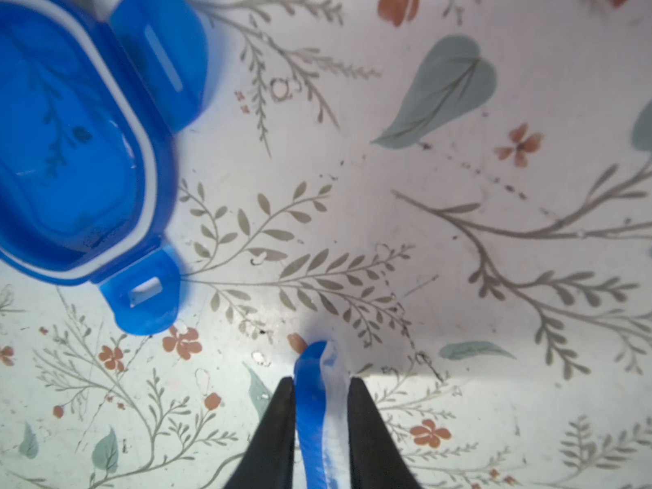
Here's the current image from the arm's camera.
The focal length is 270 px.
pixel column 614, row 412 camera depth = 4.0 inches
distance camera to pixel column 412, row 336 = 4.0 inches
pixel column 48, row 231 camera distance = 4.0 inches
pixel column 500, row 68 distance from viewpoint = 2.9 inches
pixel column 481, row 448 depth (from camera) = 4.4 inches
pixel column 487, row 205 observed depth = 3.3 inches
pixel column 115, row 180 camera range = 3.7 inches
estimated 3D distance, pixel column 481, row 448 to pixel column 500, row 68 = 5.0 inches
